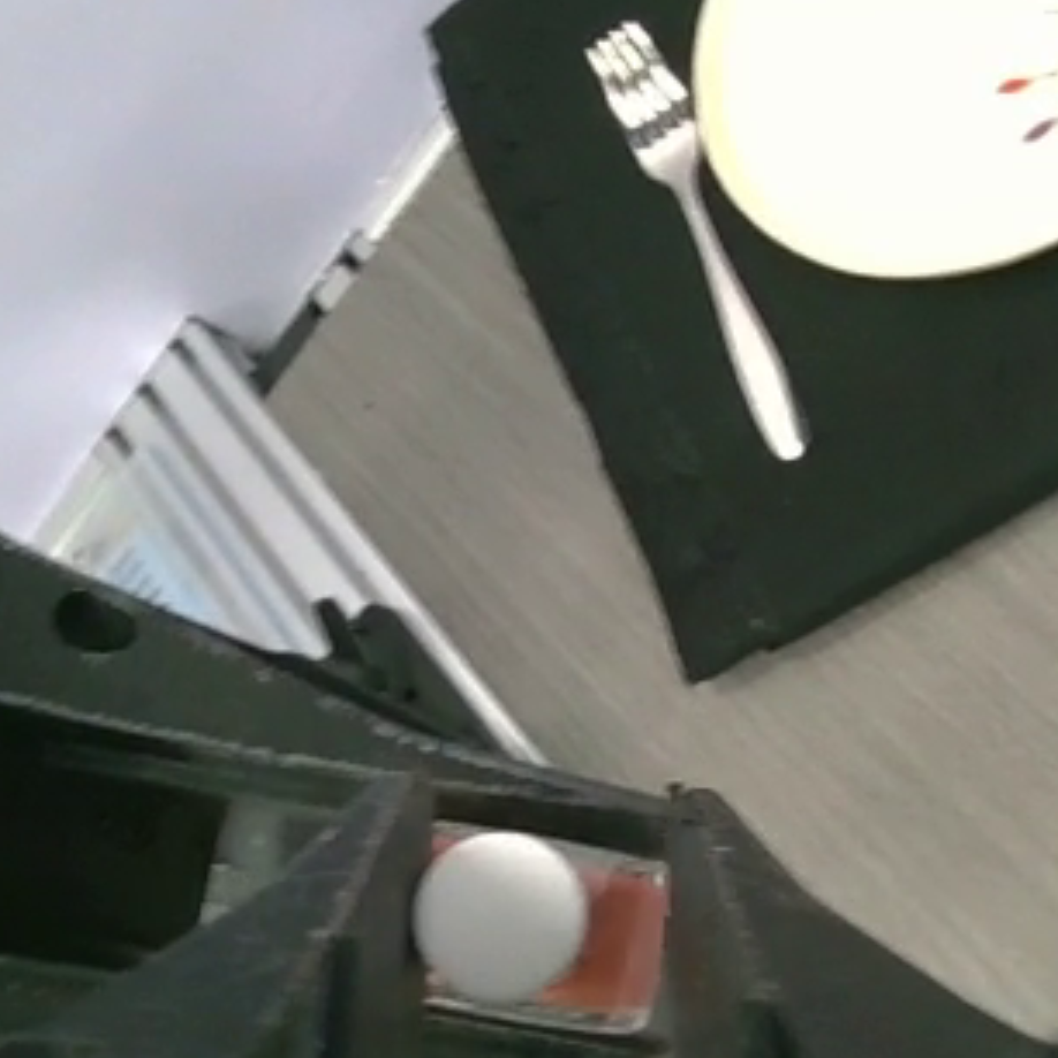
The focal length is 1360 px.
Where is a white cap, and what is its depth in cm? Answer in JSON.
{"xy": [496, 914], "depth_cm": 12.7}
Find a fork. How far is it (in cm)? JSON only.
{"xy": [651, 101], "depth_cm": 53.9}
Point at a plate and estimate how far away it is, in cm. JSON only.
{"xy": [973, 29], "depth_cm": 46.7}
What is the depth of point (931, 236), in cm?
46.0
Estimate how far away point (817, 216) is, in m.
0.484
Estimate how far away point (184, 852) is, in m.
0.201
